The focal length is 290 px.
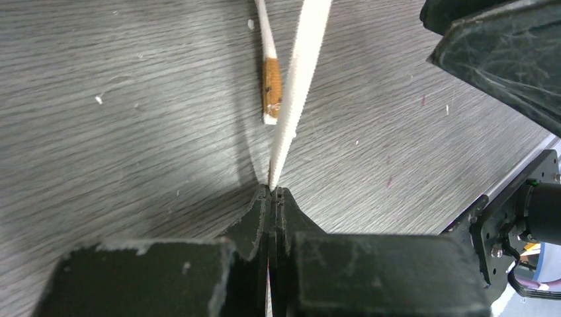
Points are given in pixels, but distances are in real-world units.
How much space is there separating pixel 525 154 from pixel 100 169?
42.0 cm

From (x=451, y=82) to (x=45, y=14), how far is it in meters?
0.27

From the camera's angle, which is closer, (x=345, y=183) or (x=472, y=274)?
(x=472, y=274)

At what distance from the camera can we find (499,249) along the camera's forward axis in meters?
0.27

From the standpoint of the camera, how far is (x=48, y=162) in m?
0.11

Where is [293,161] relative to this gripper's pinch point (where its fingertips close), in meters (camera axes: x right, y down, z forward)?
(0.011, -0.017, 0.014)

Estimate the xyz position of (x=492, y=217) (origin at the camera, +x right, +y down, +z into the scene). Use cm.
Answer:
(20.2, 5.6, 26.9)

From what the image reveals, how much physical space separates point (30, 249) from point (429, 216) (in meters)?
0.25

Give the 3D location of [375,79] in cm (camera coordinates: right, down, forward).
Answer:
(6.6, -5.5, 19.6)

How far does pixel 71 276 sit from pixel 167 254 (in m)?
0.01

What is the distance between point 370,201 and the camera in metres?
0.20

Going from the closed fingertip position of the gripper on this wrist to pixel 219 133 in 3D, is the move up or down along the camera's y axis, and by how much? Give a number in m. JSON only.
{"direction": "up", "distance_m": 0.031}

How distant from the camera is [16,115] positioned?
0.332 ft

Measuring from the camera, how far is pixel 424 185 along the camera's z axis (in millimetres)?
229

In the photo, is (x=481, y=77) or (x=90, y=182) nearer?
(x=481, y=77)

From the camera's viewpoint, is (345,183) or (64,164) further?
(345,183)

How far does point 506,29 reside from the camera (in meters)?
0.08

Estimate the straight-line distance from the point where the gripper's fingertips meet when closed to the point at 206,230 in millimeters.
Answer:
38

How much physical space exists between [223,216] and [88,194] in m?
0.06

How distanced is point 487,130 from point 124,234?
32.3 centimetres

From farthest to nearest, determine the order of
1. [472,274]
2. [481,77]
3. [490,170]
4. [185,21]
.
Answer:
[490,170]
[185,21]
[481,77]
[472,274]

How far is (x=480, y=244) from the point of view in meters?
0.26

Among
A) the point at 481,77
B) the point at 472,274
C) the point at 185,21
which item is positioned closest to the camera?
the point at 472,274

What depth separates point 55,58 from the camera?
0.11 metres

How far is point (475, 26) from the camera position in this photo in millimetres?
79

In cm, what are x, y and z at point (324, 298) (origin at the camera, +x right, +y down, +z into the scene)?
(0.5, 1.6, 3.4)

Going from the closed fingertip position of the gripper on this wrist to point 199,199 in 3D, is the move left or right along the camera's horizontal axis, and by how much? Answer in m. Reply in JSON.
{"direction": "left", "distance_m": 0.035}
